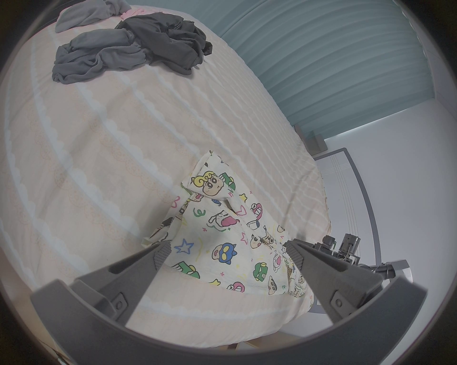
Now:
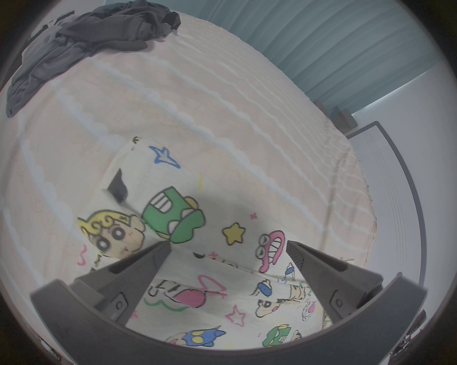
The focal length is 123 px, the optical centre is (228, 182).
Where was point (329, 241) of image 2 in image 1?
[287, 224]
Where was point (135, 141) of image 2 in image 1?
[210, 152]
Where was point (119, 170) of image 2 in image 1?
[206, 163]
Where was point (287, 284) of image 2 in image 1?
[264, 233]
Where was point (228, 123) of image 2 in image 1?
[238, 146]
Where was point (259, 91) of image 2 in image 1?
[254, 122]
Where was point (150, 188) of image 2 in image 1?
[216, 173]
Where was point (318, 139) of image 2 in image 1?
[289, 159]
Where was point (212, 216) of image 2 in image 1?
[235, 189]
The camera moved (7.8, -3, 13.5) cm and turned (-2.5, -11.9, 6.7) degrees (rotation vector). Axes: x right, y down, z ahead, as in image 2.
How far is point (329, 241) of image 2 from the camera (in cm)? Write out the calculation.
Same point in image 1: (287, 224)
Lens distortion: too large to triangulate
Estimated depth ≈ 22.0 cm
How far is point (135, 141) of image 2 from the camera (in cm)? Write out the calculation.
Same point in image 1: (210, 152)
Lens distortion: too large to triangulate
Estimated depth ≈ 8.0 cm
